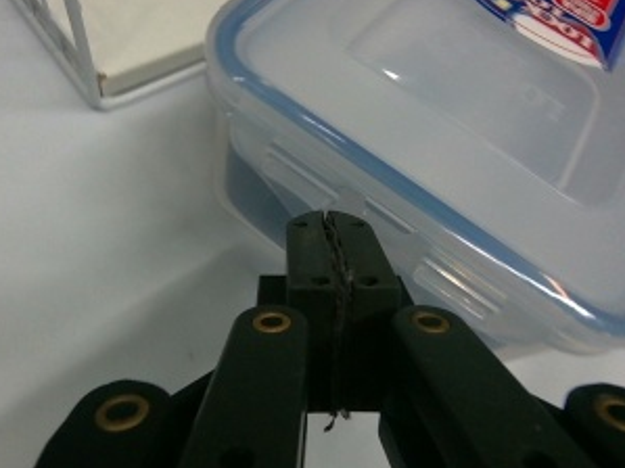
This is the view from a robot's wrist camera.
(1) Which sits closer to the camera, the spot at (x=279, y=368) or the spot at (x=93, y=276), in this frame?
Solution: the spot at (x=279, y=368)
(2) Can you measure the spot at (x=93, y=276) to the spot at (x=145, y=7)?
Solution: 4.3 in
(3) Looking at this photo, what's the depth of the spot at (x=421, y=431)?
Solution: 2.6 in
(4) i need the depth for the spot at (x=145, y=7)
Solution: 6.8 in
